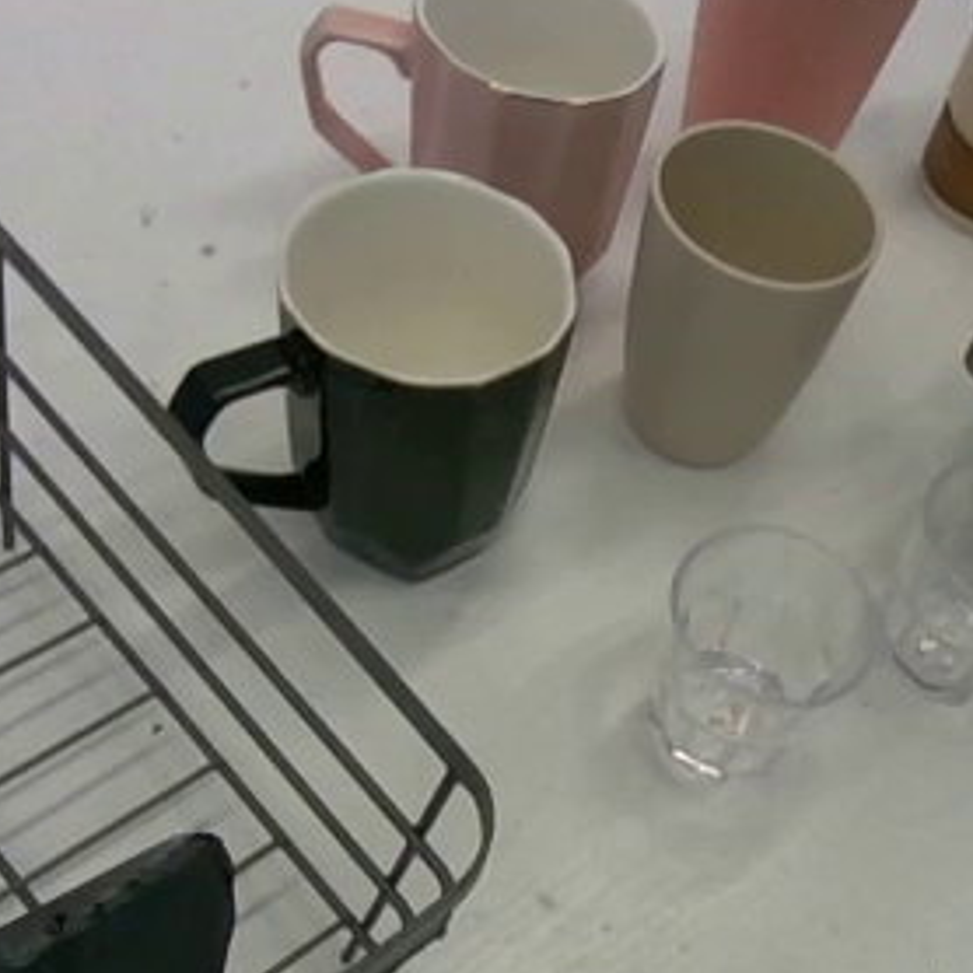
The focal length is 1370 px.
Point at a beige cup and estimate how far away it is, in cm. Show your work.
Pixel: (761, 239)
Endpoints: (648, 447), (803, 137)
Apparent size = √((803 − 648)² + (447 − 137)²) = 347 px
Actual size ≈ 11.9 cm
Depth = focal length × actual size ÷ apparent size = 1370 × 11.9 ÷ 347 = 47.0 cm
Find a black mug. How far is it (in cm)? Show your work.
Pixel: (428, 285)
Endpoints: (313, 509), (482, 183)
Apparent size = √((482 − 313)² + (509 − 183)²) = 367 px
Actual size ≈ 11.0 cm
Depth = focal length × actual size ÷ apparent size = 1370 × 11.0 ÷ 367 = 41.1 cm
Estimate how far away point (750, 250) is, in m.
0.491
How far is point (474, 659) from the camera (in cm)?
44.9
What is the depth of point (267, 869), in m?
0.397
